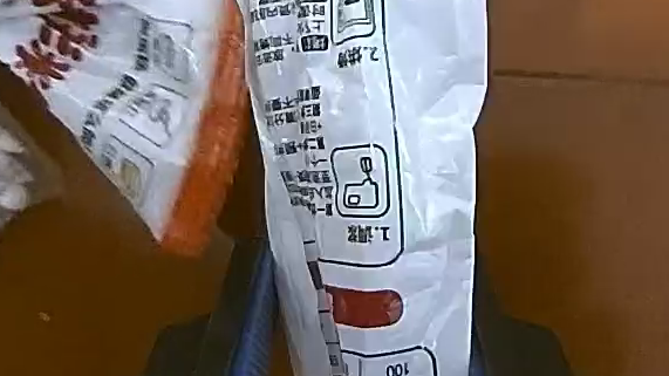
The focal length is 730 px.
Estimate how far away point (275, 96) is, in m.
0.097
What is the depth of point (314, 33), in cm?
9.3
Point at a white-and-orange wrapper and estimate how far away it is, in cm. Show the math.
Pixel: (369, 32)
Endpoints: (250, 85), (486, 87)
Apparent size = √((486 - 250)² + (87 - 85)²) = 236 px
True size ≈ 3.2 cm
Distance = focal length × true size / apparent size = 730 × 3.2 / 236 = 9.9 cm
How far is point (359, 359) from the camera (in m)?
0.095
